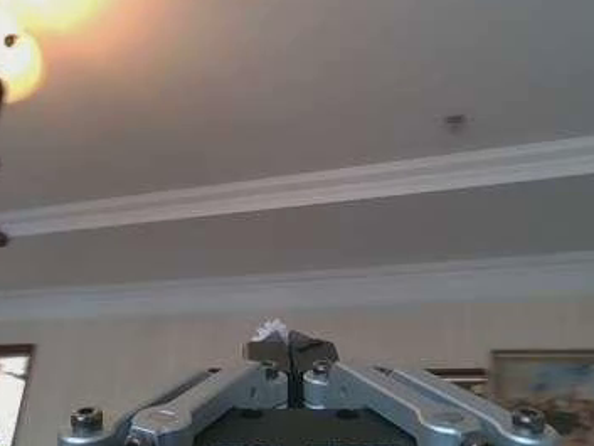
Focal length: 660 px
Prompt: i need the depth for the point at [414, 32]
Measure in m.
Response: It's roughly 2.252 m from the lens.

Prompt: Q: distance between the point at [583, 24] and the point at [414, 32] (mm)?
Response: Straight line: 536 mm.

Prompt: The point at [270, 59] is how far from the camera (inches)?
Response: Around 95.1 in.

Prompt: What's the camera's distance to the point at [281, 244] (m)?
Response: It's roughly 3.714 m from the lens.

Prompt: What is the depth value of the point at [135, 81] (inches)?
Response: Estimated at 101.1 in.

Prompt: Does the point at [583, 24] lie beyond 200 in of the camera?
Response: No.

